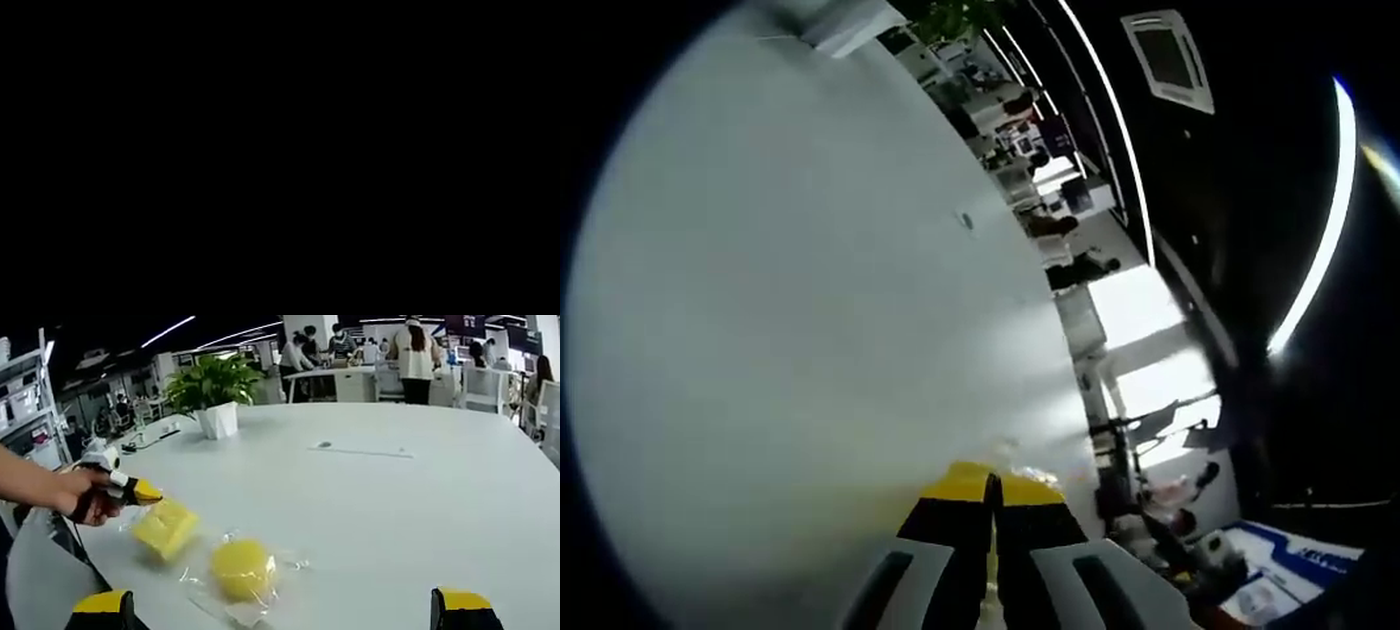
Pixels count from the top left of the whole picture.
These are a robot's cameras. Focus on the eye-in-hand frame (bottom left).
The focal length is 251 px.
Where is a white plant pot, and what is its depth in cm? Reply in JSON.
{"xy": [217, 421], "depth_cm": 88.7}
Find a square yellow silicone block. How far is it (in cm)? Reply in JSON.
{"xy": [166, 528], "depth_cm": 36.4}
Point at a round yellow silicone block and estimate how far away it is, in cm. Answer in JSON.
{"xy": [242, 567], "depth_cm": 27.6}
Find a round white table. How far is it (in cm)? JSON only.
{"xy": [400, 548], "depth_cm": 30.6}
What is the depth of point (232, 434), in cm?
95.2
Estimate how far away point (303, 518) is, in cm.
40.8
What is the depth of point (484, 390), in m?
1.711
